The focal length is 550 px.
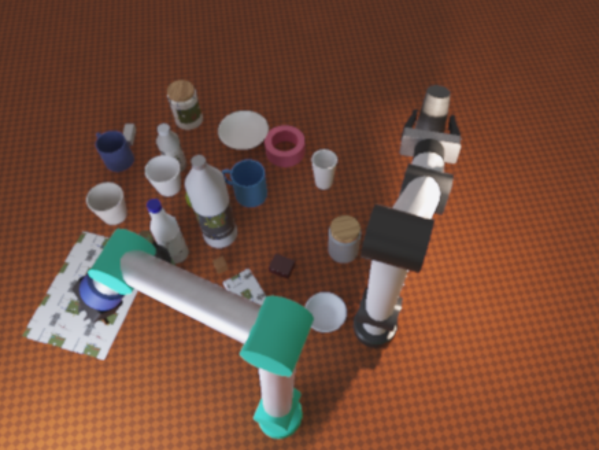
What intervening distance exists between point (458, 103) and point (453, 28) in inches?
13.56

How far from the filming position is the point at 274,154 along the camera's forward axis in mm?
1525

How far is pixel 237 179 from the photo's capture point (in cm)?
149.6

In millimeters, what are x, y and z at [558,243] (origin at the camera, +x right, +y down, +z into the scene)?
(686, 49, 1411)

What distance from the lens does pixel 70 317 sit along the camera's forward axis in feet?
4.418

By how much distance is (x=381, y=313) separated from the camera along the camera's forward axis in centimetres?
110.4

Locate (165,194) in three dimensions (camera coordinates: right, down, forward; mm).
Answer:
(-364, -84, 1511)

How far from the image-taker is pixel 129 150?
154.9 cm

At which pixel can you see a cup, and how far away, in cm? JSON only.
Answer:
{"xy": [162, 173], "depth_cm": 153.1}

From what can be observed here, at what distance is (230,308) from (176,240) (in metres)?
0.631

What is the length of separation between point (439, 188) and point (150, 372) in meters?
0.779

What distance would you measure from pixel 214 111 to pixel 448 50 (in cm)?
79.6

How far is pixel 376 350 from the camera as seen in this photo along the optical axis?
1.280m

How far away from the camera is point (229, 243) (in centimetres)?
143.4

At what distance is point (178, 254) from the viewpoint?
1.383 m
